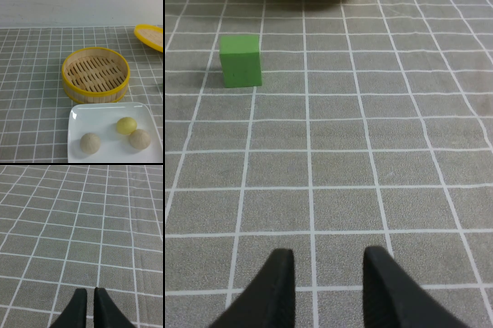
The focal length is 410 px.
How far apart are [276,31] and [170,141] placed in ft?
0.71

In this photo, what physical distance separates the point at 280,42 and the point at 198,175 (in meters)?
0.22

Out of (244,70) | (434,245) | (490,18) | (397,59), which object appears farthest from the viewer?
(490,18)

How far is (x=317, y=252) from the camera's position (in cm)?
25.2

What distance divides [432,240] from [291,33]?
309mm

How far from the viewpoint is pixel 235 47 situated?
37.0 centimetres

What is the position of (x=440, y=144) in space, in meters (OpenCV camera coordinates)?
(0.089, -0.015, 0.338)

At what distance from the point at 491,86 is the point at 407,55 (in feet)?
0.30

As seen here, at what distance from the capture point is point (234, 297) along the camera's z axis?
226 mm

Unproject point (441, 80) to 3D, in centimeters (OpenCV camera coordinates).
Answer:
(10.9, -8.1, 41.4)

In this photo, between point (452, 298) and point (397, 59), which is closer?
point (452, 298)

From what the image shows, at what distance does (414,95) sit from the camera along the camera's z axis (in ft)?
1.28

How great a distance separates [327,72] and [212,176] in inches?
7.01

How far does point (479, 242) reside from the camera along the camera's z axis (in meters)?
0.27

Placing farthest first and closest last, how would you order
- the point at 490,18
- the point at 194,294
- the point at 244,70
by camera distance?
the point at 490,18 > the point at 244,70 > the point at 194,294

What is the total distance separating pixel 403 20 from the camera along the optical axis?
515 millimetres

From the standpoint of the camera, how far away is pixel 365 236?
0.865ft

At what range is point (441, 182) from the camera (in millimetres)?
305

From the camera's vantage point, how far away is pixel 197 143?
32.1 centimetres

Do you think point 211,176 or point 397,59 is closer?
point 211,176

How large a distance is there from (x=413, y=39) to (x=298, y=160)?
0.25 metres

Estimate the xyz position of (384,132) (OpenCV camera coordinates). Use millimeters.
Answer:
(46, -26, 347)

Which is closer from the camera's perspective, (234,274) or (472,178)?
(234,274)
